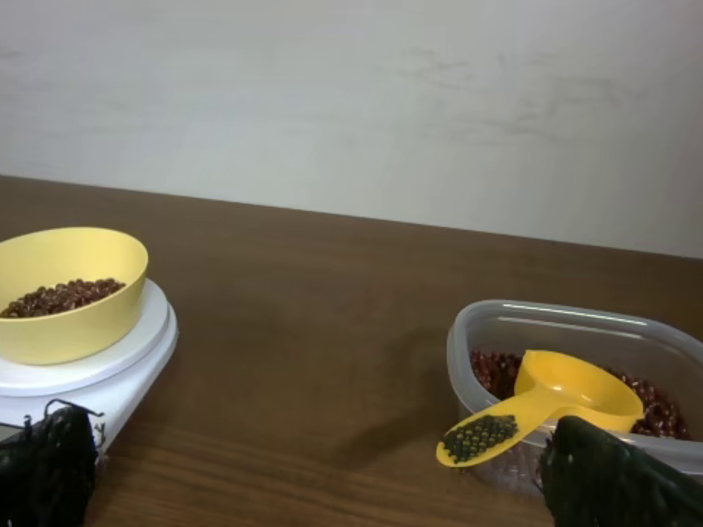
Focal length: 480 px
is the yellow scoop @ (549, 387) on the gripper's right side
yes
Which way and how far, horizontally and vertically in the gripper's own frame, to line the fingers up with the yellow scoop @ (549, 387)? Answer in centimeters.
Aligning the claw with the yellow scoop @ (549, 387) in the gripper frame takes 12.7 centimeters right and 10.5 centimeters down.
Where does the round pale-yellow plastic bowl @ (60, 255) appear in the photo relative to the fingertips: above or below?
The round pale-yellow plastic bowl @ (60, 255) appears above the fingertips in the photo.
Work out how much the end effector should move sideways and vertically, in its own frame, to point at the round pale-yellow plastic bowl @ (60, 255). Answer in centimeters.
The gripper should go 20.7 centimeters left and 7.5 centimeters down.
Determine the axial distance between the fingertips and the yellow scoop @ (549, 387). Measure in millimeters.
144 millimeters from the fingertips.
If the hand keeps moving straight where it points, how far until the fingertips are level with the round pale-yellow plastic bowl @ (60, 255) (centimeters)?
Approx. 26.2 centimeters.
